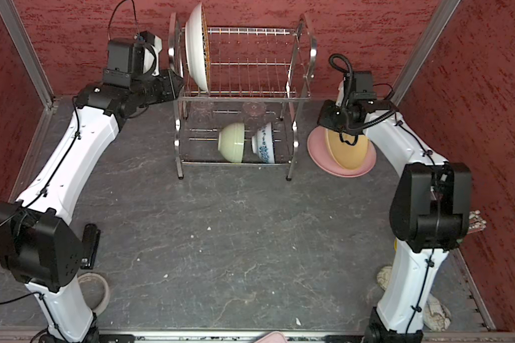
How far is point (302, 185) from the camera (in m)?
1.026
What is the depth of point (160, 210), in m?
0.970
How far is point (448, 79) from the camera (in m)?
1.002
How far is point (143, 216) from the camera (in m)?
0.962
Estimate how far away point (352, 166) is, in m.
1.030
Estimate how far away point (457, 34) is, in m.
0.967
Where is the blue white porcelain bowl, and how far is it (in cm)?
(262, 144), 94.6 cm
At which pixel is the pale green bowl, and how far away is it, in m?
(230, 141), 0.948 m
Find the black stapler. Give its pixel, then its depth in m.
(92, 233), 0.905 m
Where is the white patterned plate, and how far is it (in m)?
(194, 34), 0.749 m
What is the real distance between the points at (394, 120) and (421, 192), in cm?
16.8
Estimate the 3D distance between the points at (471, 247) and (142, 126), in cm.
96.2
